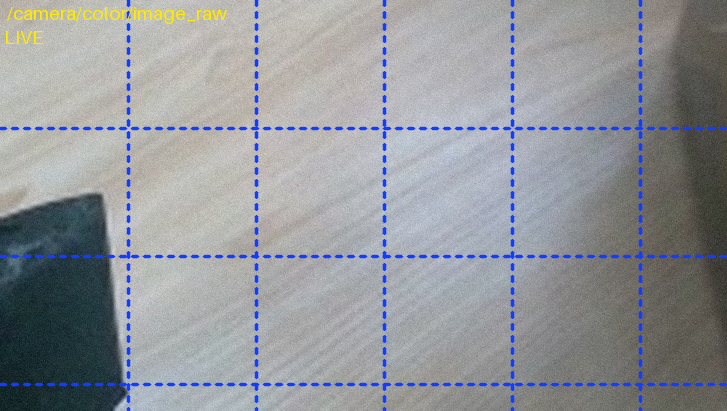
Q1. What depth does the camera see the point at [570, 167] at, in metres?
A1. 0.255m

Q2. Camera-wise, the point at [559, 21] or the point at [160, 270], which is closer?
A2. the point at [160, 270]

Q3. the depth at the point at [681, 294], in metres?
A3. 0.233m

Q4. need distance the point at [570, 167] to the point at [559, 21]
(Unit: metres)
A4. 0.060m

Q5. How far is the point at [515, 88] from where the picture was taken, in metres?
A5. 0.271m

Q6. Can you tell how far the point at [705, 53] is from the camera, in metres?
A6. 0.258m

